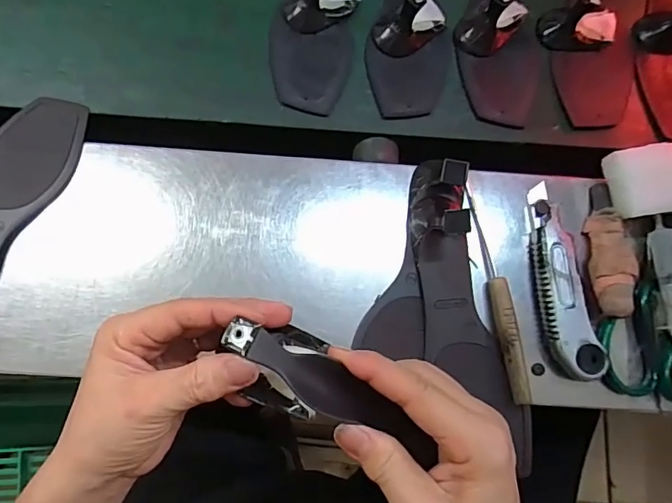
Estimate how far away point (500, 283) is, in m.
0.392
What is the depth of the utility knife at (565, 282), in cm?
39.8
